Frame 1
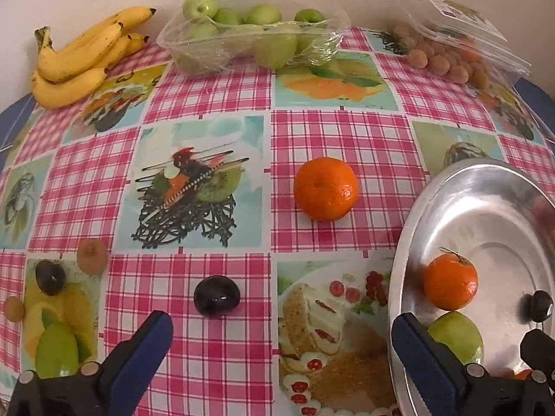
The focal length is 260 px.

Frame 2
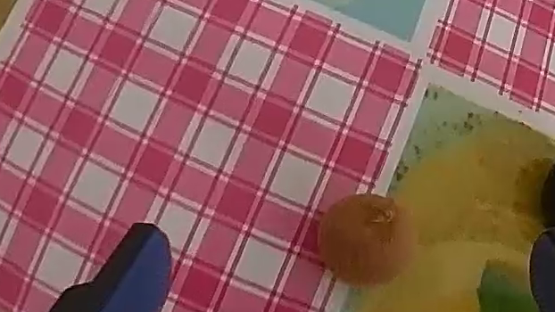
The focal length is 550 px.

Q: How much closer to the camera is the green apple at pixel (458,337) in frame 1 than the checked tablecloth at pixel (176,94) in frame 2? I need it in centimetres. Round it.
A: 4
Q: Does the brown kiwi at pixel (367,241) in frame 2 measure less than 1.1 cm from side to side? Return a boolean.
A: False
